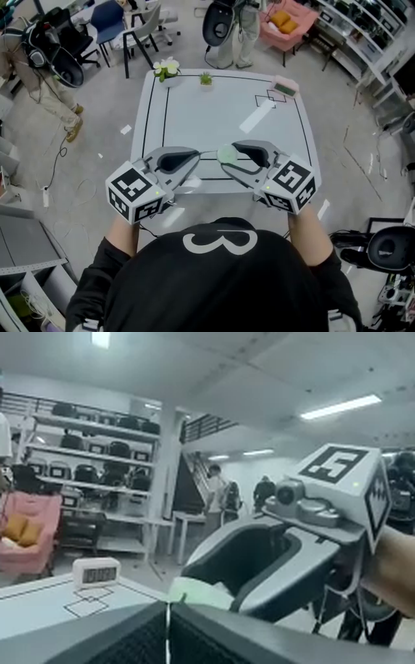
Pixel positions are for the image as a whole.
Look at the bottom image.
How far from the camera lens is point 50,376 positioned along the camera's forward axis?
3281 mm

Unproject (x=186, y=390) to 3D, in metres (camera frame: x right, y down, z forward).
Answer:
(-0.311, -1.783, 3.825)

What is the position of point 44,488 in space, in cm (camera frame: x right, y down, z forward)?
(-215.8, -10.4, 279.5)

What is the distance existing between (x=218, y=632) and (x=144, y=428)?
3.784 m

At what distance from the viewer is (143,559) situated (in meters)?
3.544

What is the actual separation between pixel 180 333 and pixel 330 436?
391.6 cm

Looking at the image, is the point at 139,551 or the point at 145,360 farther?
the point at 139,551

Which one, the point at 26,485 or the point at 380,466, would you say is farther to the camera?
the point at 26,485

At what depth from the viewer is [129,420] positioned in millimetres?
3482

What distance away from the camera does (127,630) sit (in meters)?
0.081

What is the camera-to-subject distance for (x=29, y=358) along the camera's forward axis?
2.743 meters

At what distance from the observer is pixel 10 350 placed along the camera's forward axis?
2486 mm

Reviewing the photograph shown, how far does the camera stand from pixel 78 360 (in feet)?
9.496

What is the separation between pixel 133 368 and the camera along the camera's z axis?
314.4cm

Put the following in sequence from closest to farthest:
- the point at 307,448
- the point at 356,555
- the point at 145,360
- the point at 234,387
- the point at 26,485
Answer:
the point at 356,555 < the point at 26,485 < the point at 145,360 < the point at 234,387 < the point at 307,448

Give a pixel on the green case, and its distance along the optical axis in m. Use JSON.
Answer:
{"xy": [200, 595], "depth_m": 0.160}

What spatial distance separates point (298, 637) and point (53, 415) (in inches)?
146.78

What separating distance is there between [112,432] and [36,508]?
167.9 centimetres
